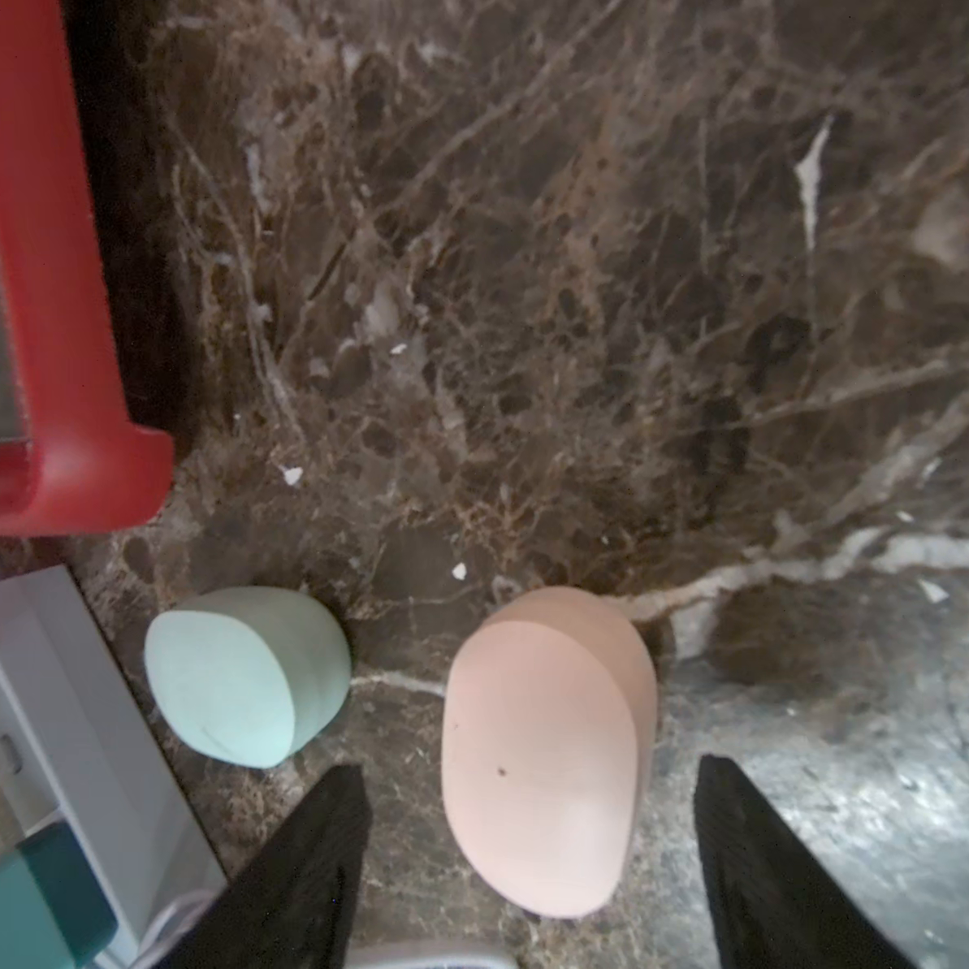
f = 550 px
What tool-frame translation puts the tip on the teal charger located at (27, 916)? Left 6.0 inches; down 3.7 inches; forward 1.1 inches
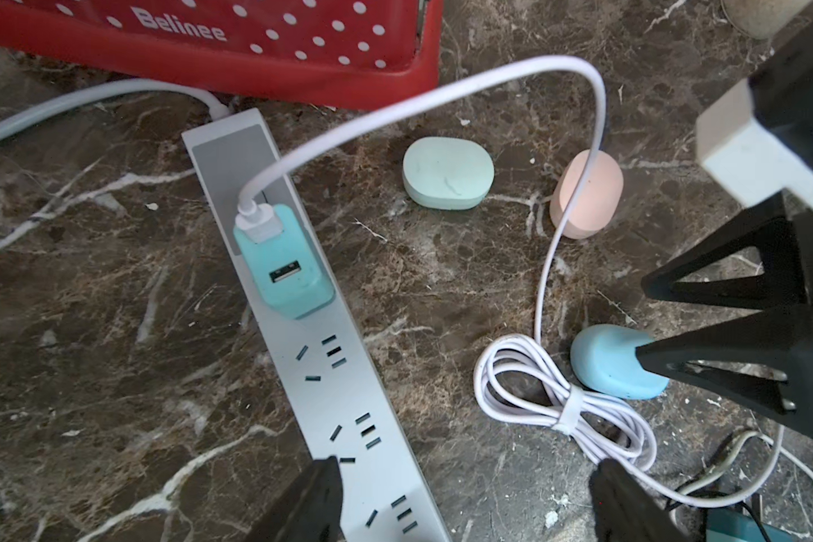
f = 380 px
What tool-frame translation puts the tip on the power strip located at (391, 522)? Left 1.4 inches; down 4.0 inches; forward 2.0 inches
